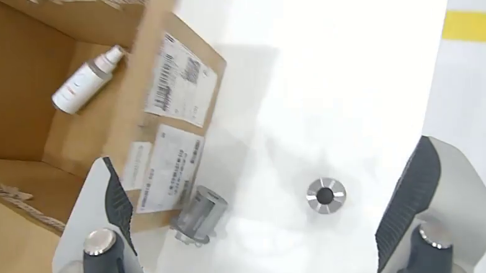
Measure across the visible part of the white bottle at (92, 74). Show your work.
Real size ≈ 13.4 cm
Opposite edges: (58, 109), (120, 47)
Size in the image = sqrt((120 - 58)^2 + (109 - 47)^2) = 88 px
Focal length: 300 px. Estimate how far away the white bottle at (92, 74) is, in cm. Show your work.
Depth = focal length * real size / size in the image = 300 * 13.4 / 88 = 45.7 cm
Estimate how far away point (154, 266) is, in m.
0.42
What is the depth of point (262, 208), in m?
0.39
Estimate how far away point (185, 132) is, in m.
0.38
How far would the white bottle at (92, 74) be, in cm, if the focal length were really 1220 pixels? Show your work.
Depth = focal length * real size / size in the image = 1220 * 13.4 / 88 = 185.8 cm
